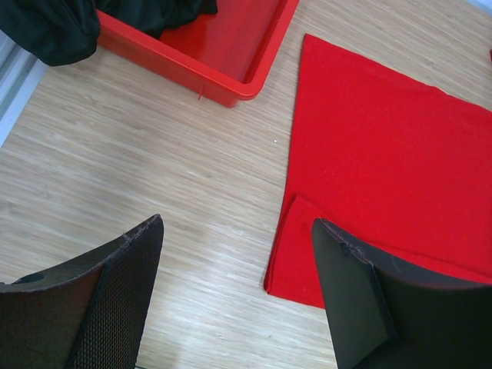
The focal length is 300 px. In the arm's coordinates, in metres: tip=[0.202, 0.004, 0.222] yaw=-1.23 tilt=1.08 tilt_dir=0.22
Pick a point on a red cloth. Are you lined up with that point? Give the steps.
Red cloth: at (390, 161)
Spot straight below the gripper: (198, 235)
Gap right in the picture ≈ 0.270 m
Gap up in the picture ≈ 0.107 m
Picture right, in the arm's axes = (cos(yaw), sin(yaw)) = (cos(-1.23), sin(-1.23)) = (0.334, -0.942)
Picture up, in the arm's axes = (-sin(yaw), cos(yaw)) = (0.942, 0.334)
Move = gap right × picture right + gap up × picture up = 0.270 × (0.334, -0.942) + 0.107 × (0.942, 0.334) = (0.191, -0.219) m
Goal = tip + move = (0.202, 0.004) + (0.191, -0.219) = (0.393, -0.215) m
Distance to move = √(0.191² + (-0.219)²) = 0.291 m
Lined up (within 0.02 m)? 0.291 ≥ 0.02, so no
